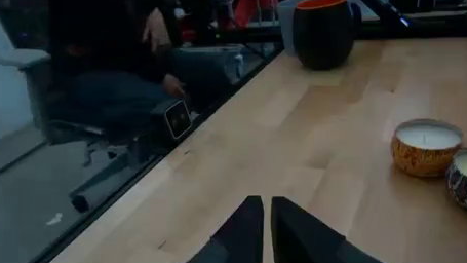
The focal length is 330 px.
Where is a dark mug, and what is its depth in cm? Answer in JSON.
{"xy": [326, 15], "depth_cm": 55.9}
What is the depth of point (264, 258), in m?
0.271
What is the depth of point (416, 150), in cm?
31.0
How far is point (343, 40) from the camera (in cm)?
58.3
